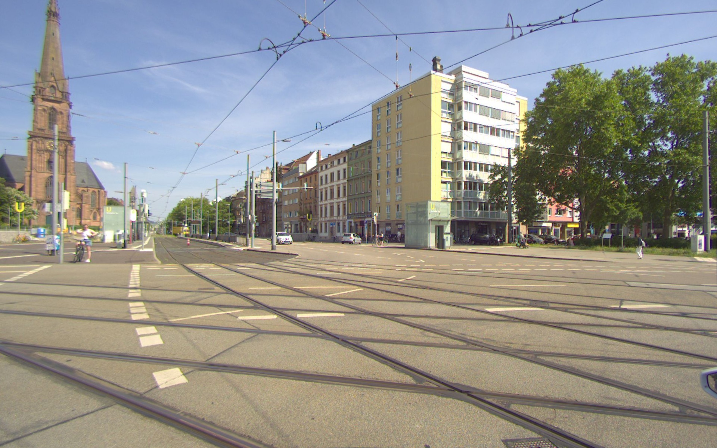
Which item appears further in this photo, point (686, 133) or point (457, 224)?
point (457, 224)

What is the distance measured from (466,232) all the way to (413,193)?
383 inches

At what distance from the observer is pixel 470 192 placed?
5233 centimetres

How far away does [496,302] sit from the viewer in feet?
26.8

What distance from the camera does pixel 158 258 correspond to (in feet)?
69.6

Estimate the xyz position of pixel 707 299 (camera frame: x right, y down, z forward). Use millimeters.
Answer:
(7913, 1592, 8414)

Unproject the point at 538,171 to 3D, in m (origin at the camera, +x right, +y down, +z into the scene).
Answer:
(23.62, -7.04, 48.99)

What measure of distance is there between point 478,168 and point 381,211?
1643 cm

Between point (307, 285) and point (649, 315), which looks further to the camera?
point (307, 285)

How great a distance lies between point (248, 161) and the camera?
3789cm

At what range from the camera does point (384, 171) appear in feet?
197

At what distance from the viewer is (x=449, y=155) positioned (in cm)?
5248

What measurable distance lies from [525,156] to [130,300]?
45184mm

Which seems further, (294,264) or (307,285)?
(294,264)

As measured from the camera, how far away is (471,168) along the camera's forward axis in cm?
5247

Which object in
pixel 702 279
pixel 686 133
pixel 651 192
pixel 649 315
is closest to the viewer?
pixel 649 315

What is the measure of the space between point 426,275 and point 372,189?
50853mm

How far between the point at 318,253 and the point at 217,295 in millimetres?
15535

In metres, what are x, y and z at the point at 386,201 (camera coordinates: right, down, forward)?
(4.02, -4.01, 59.43)

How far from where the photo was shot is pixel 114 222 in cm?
4344

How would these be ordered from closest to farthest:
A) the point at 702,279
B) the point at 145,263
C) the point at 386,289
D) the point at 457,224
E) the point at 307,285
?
the point at 386,289, the point at 307,285, the point at 702,279, the point at 145,263, the point at 457,224

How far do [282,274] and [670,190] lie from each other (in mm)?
46044

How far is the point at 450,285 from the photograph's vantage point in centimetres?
1060
